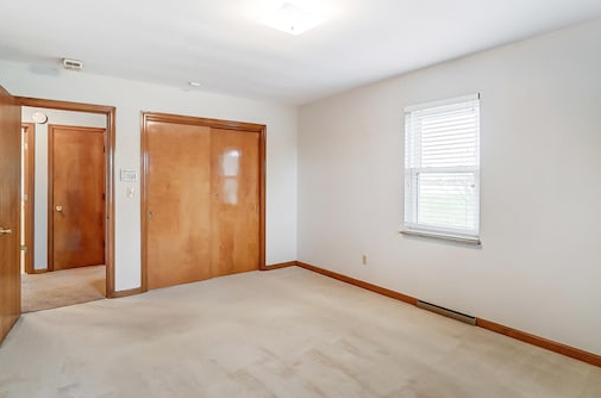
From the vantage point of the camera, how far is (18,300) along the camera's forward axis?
142 inches

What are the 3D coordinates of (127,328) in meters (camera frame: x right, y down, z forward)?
(-1.51, 1.13, 3.35)

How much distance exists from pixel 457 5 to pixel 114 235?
404 centimetres

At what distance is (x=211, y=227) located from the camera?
4.95 metres

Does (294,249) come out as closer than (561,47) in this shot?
No

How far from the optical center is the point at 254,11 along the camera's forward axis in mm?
2392

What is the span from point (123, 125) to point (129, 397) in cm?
293

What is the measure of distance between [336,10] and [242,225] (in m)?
3.49

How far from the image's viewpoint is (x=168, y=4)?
7.66 feet

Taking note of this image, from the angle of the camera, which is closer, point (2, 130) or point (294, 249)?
point (2, 130)

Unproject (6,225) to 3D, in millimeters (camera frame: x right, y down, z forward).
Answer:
(-2379, 208, 3095)

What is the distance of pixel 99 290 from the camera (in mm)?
4517

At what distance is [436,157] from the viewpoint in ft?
11.5

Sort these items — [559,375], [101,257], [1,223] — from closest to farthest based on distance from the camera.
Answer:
[559,375] < [1,223] < [101,257]

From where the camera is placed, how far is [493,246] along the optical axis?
3.08m

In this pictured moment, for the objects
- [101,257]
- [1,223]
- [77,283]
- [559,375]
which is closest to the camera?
[559,375]

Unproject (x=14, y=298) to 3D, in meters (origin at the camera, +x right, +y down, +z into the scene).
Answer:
(-2.55, 0.88, 3.46)

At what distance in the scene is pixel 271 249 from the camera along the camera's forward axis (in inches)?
213

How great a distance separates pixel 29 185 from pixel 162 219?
225 cm

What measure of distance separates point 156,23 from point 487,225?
10.3 feet

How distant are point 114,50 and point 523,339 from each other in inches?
167

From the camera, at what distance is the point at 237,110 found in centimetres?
498

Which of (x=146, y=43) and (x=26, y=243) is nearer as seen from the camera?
(x=146, y=43)
